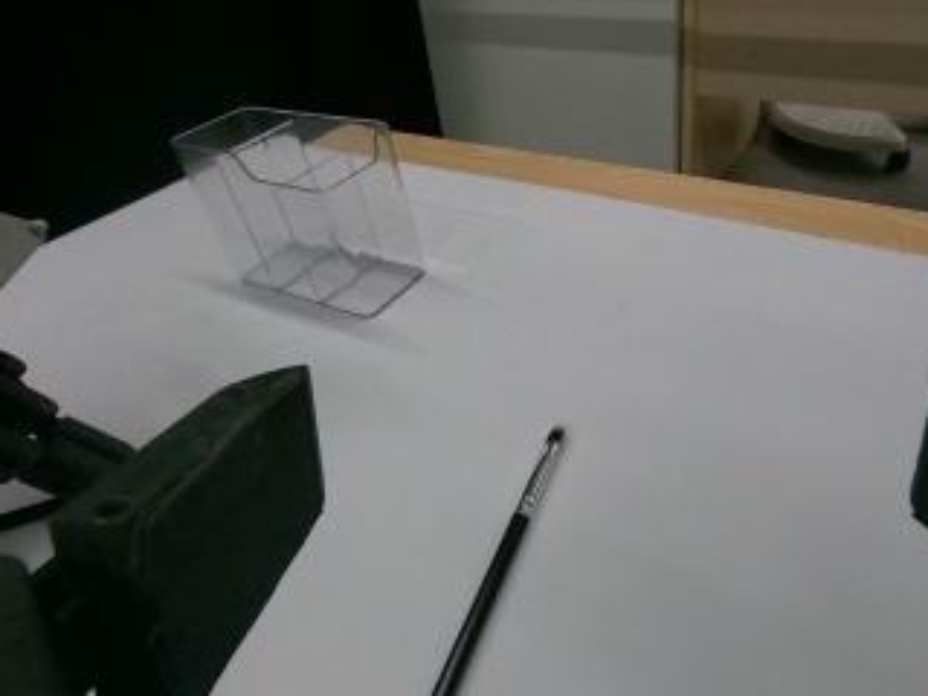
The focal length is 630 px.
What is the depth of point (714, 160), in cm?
171.3
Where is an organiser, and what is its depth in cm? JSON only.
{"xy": [305, 210], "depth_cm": 34.3}
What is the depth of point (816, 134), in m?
1.749
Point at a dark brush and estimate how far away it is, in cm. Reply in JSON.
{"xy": [506, 558], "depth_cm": 24.6}
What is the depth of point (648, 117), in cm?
152.7
